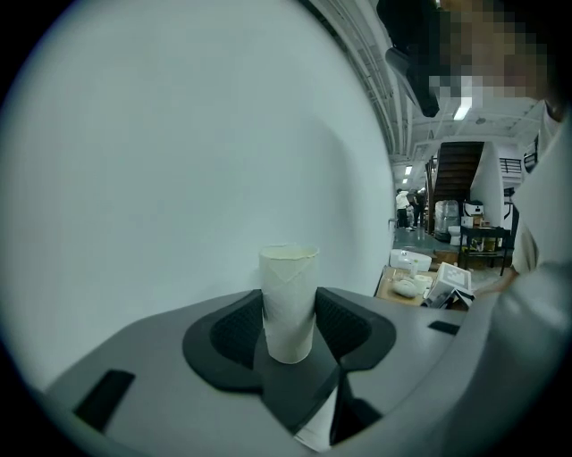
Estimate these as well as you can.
Checking the point at (164, 250) against the point at (254, 263), the farther from the camera turns out to be the point at (254, 263).
The distance between the lens and the point at (225, 244) is 10 cm.
The camera depth at the point at (248, 128) is 11 cm.
The point at (245, 257) is at a depth of 12 cm.
The camera is separated from the point at (250, 236) by 12 cm.
The actual distance between the point at (254, 263) and the point at (248, 128) is close to 13 cm.
The distance from the camera to the point at (305, 284) is 9 cm.
